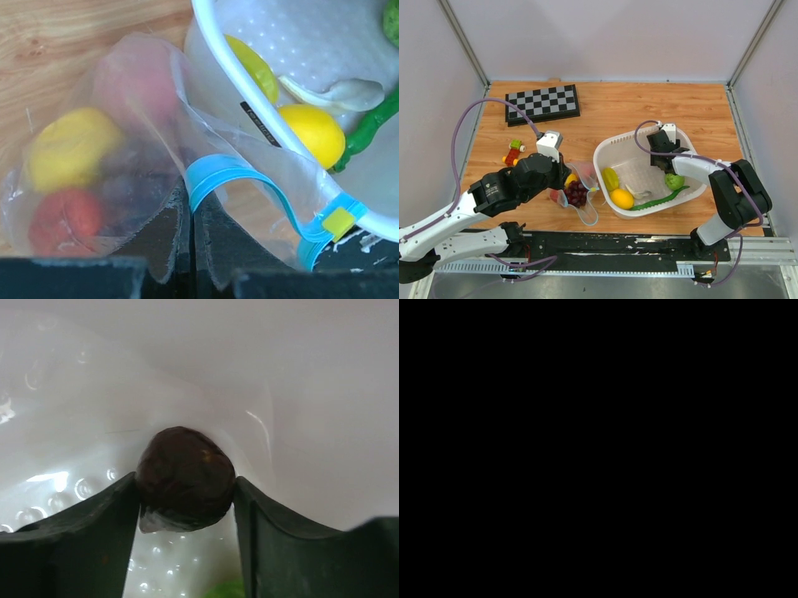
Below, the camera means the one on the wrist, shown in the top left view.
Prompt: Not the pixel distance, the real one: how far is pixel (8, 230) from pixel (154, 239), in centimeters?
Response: approximately 28.8 centimeters

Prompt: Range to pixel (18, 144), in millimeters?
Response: approximately 344 millimeters

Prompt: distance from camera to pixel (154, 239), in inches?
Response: approximately 3.6 inches

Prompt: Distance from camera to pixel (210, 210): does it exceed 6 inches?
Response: no

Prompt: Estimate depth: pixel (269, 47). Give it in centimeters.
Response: approximately 41.8 centimeters

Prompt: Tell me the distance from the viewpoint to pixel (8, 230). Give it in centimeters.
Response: approximately 33.1 centimeters

